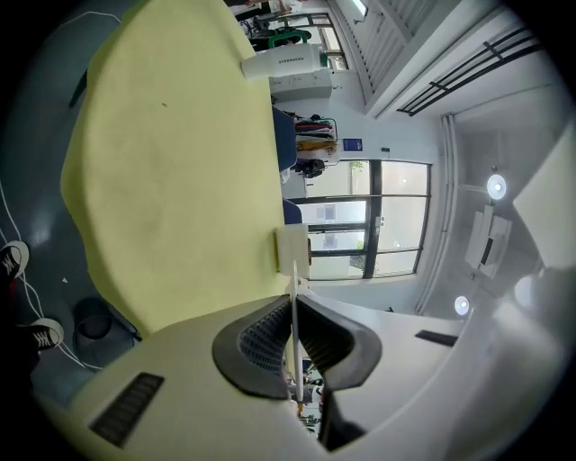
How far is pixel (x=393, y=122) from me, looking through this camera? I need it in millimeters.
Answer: About 2317 millimeters.
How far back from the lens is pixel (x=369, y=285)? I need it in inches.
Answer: 143.4 inches or so.
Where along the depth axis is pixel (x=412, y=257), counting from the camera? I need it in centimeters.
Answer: It's about 354.2 centimeters away.
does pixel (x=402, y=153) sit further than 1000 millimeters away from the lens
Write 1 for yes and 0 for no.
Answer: 1
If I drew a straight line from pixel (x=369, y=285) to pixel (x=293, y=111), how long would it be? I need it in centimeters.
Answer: It comes to 520.5 centimeters.
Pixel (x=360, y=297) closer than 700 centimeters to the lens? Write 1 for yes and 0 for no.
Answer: 1
